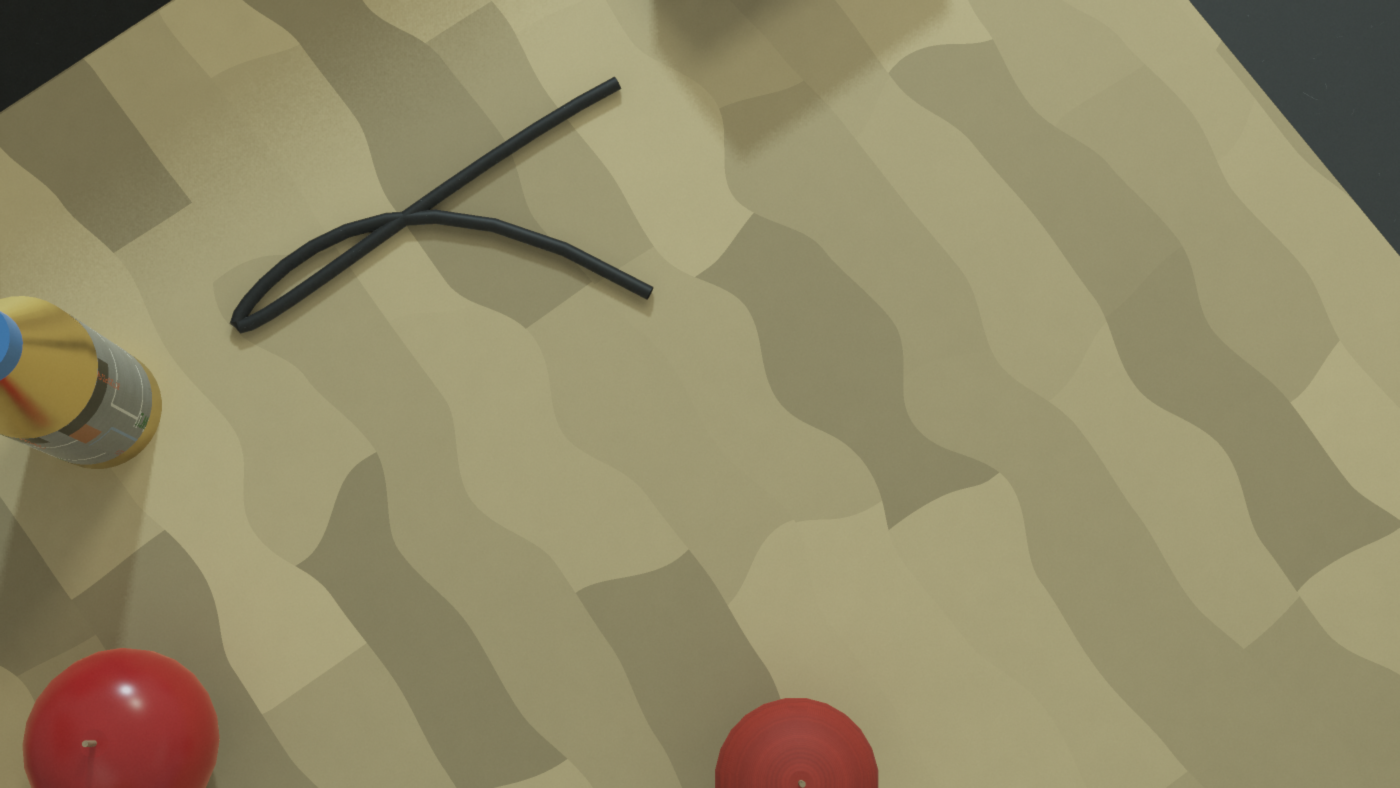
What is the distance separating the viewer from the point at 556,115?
820 mm

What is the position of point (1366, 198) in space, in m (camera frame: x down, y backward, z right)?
(-0.186, -1.640, 0.633)

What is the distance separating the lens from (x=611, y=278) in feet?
2.647

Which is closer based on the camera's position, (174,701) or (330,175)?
(174,701)

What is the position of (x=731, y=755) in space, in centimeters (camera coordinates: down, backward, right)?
(15.1, -72.3, 1.3)

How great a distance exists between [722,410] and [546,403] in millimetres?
82

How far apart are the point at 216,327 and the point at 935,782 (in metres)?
0.391

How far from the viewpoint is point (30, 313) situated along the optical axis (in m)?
0.687

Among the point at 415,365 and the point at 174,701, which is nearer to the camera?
the point at 174,701

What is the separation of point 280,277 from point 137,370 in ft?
0.258

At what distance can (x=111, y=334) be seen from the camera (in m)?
0.806

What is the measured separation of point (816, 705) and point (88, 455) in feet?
1.105

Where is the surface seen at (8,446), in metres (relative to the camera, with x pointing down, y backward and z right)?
(0.024, -0.796, -0.319)

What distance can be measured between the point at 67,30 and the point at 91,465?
0.662 meters

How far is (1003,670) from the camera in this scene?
2.557ft

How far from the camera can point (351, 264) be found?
809 mm

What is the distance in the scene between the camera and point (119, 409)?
0.746 meters

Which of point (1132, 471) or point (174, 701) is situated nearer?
point (174, 701)

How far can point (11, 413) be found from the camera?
2.245 ft

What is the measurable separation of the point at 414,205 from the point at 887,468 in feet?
0.830

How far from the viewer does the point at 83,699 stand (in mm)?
706
